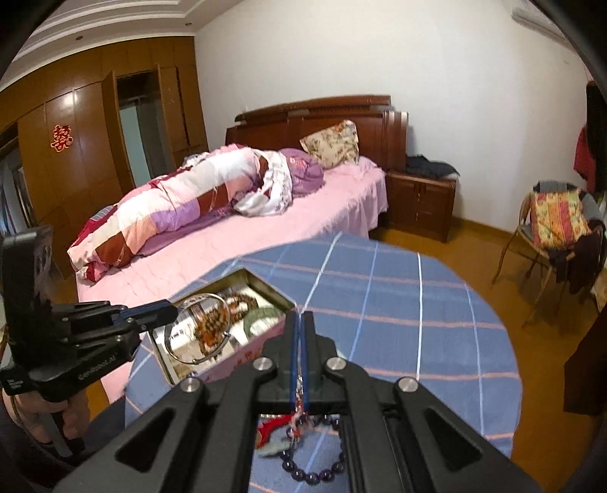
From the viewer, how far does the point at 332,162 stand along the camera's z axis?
1.59 m

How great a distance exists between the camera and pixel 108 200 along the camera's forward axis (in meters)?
2.00

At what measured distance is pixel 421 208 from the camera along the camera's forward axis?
58.93 inches

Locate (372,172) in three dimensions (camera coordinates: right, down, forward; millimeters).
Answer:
(558, -630, 1549)

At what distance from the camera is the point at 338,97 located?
5.335 feet

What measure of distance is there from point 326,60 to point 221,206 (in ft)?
5.78

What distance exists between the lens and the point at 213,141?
9.556 feet

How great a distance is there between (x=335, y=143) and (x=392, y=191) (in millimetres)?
561

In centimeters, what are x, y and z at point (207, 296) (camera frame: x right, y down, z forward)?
(-15.1, 6.4, 37.4)

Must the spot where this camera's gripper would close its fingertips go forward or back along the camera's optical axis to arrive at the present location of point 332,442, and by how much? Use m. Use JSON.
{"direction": "forward", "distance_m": 0.060}

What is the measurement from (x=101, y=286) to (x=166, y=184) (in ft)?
1.86

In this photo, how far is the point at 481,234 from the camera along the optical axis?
60.96 inches

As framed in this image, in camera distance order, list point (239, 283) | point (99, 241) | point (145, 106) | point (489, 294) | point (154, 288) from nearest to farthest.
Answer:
point (239, 283) < point (154, 288) < point (99, 241) < point (489, 294) < point (145, 106)

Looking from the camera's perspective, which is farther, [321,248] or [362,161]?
[362,161]

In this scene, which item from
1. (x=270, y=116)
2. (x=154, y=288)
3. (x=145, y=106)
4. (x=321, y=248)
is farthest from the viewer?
(x=145, y=106)

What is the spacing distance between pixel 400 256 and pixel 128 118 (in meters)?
4.07

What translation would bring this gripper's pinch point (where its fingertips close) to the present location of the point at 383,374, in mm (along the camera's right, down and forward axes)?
(108, 107, 122)

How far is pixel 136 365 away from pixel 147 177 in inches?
151.52

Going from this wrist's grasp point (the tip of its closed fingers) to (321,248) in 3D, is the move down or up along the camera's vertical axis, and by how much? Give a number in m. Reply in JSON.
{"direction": "up", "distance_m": 0.059}

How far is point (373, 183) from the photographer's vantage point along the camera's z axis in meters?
1.40

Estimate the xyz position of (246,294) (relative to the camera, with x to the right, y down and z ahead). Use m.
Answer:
(-0.088, 0.062, 0.403)

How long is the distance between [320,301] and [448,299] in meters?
0.22

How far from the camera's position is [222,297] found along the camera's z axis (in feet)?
1.28

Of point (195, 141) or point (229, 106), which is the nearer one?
point (229, 106)

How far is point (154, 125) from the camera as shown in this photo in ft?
8.14

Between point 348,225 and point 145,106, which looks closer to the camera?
point 348,225

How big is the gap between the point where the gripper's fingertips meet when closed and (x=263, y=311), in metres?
0.23
